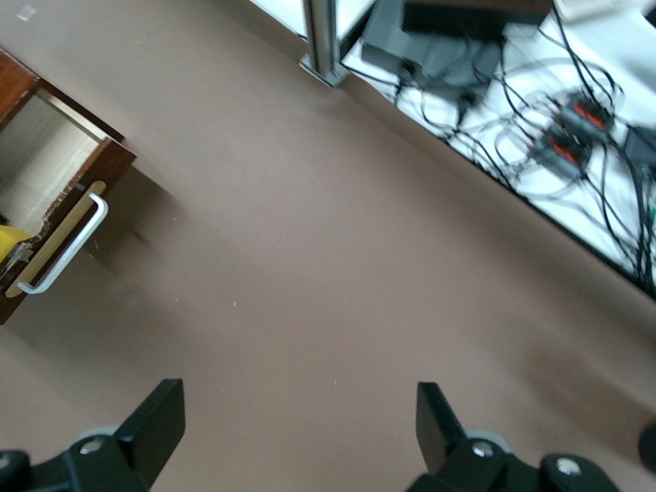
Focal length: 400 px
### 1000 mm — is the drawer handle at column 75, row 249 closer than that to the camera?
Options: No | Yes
Yes

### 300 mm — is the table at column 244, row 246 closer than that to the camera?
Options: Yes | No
No

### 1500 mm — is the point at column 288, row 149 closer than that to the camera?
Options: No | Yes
Yes

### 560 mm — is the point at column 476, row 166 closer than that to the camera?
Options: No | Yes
No

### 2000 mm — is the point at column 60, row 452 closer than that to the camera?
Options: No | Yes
Yes

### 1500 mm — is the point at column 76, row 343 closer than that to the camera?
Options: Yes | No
Yes

